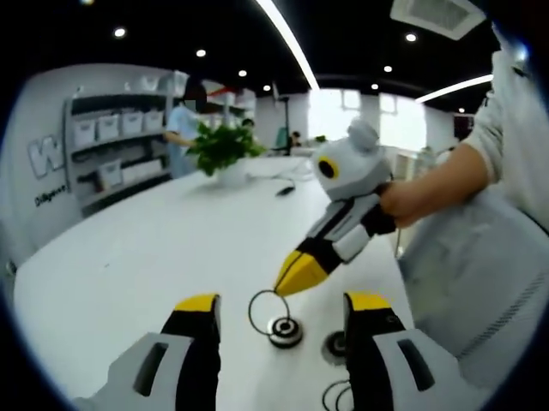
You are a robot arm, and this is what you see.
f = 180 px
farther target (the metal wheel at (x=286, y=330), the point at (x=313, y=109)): the point at (x=313, y=109)
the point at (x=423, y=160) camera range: 2851 mm
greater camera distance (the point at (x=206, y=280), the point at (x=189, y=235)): the point at (x=189, y=235)
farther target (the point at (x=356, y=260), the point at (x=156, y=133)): the point at (x=156, y=133)
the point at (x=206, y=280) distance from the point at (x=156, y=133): 2243 mm
